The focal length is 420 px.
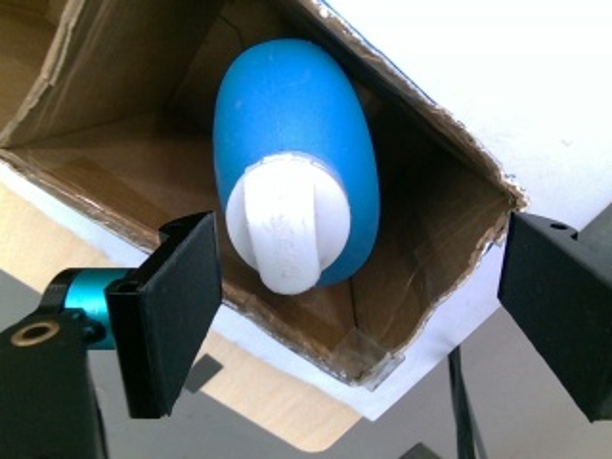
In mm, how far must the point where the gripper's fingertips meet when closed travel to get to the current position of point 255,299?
58

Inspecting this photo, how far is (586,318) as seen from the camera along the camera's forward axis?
0.243ft

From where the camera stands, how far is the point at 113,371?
110.6 cm

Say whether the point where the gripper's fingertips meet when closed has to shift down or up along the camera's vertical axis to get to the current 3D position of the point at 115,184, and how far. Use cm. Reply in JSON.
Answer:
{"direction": "up", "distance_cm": 2.4}

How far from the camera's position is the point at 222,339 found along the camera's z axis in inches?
14.75

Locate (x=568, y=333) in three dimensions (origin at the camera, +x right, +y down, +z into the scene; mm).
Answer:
(52, 21, 79)

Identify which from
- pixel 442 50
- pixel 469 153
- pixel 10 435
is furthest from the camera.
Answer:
pixel 442 50

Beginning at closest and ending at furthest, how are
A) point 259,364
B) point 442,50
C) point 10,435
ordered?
point 10,435, point 442,50, point 259,364

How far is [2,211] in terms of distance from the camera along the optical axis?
1.082ft

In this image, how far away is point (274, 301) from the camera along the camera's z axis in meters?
0.165

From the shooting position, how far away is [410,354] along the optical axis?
0.364 metres

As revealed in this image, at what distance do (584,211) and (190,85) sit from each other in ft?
0.984

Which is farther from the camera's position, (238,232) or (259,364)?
(259,364)

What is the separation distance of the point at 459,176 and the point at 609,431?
144.3 cm

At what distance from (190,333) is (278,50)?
92mm

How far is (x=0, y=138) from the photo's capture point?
131 millimetres

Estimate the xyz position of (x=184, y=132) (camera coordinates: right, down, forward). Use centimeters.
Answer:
(-7.3, -5.8, 25.2)

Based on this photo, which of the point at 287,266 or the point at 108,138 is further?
the point at 108,138

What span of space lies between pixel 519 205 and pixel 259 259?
0.080 m

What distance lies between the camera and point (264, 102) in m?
0.122

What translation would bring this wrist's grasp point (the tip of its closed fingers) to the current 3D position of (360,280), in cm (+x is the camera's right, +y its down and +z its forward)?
(1.5, 2.1, 11.6)

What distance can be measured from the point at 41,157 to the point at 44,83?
0.089 ft

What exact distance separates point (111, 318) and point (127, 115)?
0.561ft

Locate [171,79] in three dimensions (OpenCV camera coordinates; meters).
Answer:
(-0.079, -0.088, 0.248)

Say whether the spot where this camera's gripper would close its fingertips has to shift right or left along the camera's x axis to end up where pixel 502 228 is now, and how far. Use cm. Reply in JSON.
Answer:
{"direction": "right", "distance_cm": 5.3}

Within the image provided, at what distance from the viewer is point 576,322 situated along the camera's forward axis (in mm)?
77
